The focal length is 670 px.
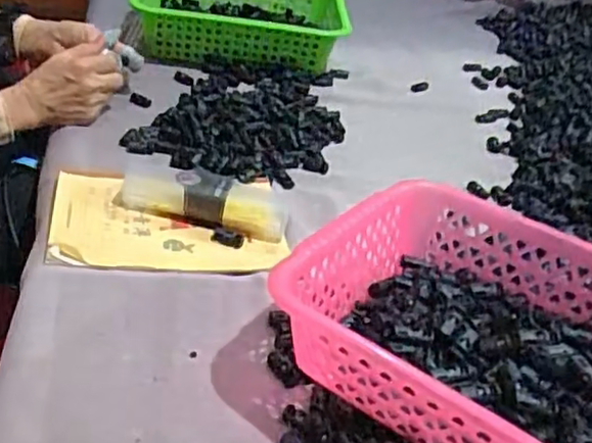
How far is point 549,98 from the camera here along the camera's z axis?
0.995m

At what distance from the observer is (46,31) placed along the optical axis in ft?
2.741

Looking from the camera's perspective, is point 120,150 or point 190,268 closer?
point 190,268

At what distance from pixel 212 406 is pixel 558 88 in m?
0.781

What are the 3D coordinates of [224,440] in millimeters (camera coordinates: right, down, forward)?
(-49, 141, 431)

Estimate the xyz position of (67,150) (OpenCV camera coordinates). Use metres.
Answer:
(-0.251, -0.077, 0.702)

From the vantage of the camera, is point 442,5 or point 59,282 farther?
point 442,5

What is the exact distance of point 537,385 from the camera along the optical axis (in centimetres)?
44.5

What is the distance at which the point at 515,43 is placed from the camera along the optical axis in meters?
1.178

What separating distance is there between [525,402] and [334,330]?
0.128 meters

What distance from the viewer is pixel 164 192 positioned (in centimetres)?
62.6

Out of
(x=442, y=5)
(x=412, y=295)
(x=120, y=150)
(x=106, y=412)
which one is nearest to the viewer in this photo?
(x=106, y=412)

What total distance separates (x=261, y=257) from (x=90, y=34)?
0.394 metres

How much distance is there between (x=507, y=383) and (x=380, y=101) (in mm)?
581

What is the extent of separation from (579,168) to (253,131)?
37.9cm

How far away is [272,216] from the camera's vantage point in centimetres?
61.1

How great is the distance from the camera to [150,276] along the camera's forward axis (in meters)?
0.546

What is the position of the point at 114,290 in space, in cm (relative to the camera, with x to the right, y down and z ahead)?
(-14.8, 5.5, 52.2)

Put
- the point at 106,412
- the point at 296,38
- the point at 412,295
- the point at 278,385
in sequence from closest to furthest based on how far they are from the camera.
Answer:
the point at 106,412, the point at 278,385, the point at 412,295, the point at 296,38

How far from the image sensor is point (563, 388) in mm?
447

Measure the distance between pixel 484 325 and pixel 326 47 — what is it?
1.743 ft

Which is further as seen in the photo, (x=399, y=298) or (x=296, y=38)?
(x=296, y=38)

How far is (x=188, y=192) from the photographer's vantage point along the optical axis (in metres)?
0.615
